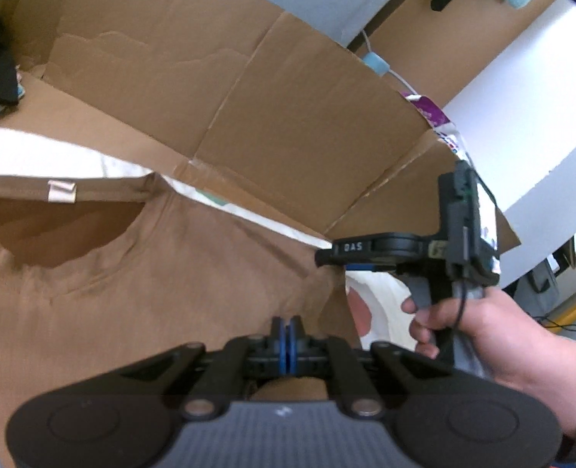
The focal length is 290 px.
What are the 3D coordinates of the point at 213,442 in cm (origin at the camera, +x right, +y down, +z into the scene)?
(-1.5, 4.0, 4.3)

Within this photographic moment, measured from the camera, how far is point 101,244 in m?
0.183

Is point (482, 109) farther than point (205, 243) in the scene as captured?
Yes

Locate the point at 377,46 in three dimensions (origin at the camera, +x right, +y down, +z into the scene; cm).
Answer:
(20.5, -43.7, 53.1)

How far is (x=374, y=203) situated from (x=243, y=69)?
22.3 cm

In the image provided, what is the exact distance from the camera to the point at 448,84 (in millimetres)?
574

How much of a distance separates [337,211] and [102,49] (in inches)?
15.53

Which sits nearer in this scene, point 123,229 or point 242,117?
point 123,229

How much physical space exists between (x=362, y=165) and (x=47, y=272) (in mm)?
329

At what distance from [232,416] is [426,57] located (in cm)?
75.9

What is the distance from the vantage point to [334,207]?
36.3 cm

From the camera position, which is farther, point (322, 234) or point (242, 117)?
point (322, 234)

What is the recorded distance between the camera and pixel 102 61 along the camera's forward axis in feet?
0.884

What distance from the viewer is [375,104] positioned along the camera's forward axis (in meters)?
0.279

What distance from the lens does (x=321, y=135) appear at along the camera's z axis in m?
0.310

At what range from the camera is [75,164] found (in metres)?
0.210

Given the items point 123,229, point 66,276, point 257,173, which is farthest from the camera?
point 257,173

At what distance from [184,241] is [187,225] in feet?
0.058

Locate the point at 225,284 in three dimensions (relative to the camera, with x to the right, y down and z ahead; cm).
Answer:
(-5.3, 4.2, 23.3)

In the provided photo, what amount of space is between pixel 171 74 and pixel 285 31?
14.3cm

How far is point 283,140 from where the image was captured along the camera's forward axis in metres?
0.318

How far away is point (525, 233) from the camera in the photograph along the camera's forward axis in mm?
372

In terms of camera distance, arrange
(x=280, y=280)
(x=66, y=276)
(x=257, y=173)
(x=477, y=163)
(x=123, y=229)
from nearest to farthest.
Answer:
(x=66, y=276), (x=123, y=229), (x=280, y=280), (x=257, y=173), (x=477, y=163)
